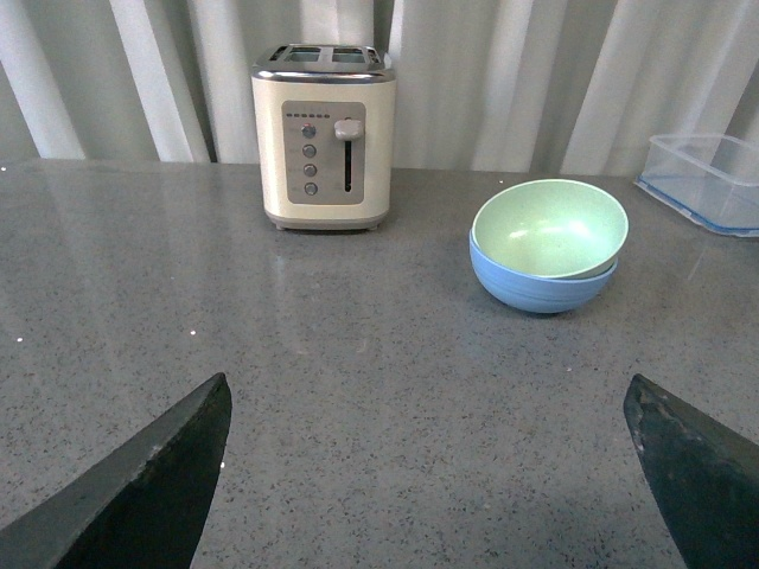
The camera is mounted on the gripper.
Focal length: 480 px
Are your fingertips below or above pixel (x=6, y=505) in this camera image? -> above
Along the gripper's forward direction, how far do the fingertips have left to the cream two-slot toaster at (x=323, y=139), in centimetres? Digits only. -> 42
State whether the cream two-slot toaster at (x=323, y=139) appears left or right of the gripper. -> left
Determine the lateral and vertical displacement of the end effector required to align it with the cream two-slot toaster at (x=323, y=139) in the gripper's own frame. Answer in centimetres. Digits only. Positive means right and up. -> (-7, -4)
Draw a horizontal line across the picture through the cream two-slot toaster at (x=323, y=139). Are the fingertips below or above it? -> below
